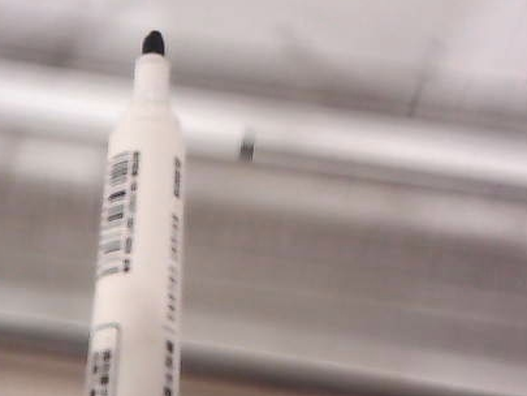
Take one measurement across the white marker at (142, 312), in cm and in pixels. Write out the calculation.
Physical size: about 1.4 cm
Edges: (93, 309), (180, 315)
Size in the image = sqrt((180 - 93)^2 + (315 - 309)^2) = 87 px
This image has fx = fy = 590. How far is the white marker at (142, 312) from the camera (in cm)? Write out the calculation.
Distance from the camera = focal length * physical size / size in the image = 590 * 1.4 / 87 = 9.5 cm
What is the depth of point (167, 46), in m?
0.17
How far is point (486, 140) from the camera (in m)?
0.18
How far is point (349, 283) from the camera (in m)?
0.18
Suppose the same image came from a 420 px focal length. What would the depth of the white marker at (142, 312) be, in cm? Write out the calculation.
Distance from the camera = focal length * physical size / size in the image = 420 * 1.4 / 87 = 6.8 cm
